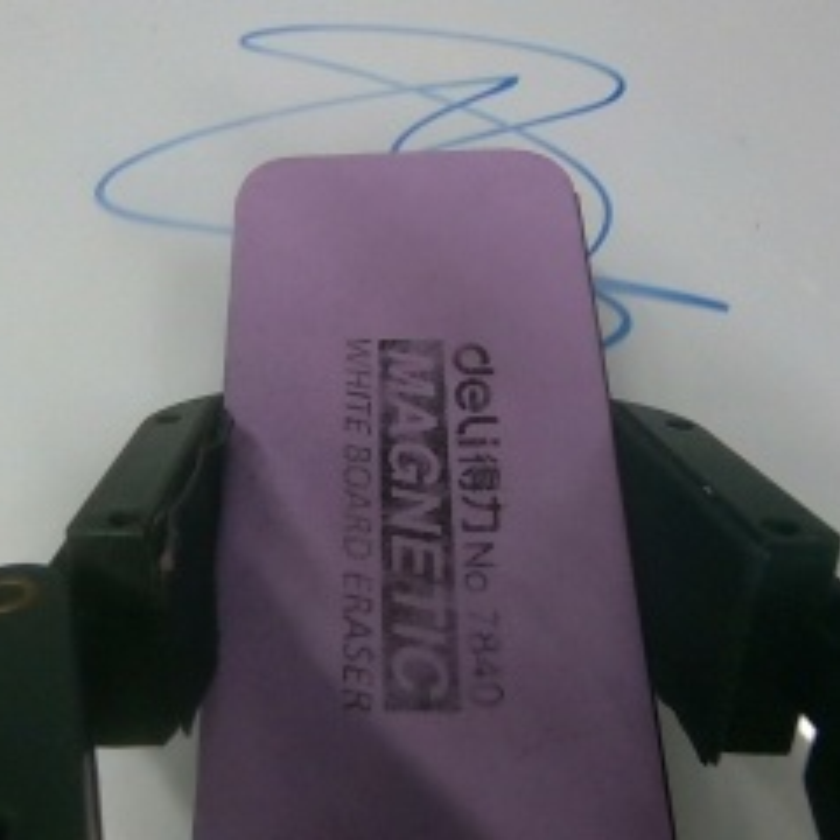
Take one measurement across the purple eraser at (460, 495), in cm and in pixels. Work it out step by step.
Physical size ≈ 4.4 cm
Opposite edges: (225, 495), (617, 495)
Size in the image = 617 - 225 = 392 px
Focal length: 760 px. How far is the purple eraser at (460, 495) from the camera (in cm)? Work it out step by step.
Distance = focal length * physical size / size in the image = 760 * 4.4 / 392 = 8.5 cm
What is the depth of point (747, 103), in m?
0.154
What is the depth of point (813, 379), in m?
0.130
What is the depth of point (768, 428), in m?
0.127
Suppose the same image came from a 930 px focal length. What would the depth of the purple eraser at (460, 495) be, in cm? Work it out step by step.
Distance = focal length * physical size / size in the image = 930 * 4.4 / 392 = 10.4 cm
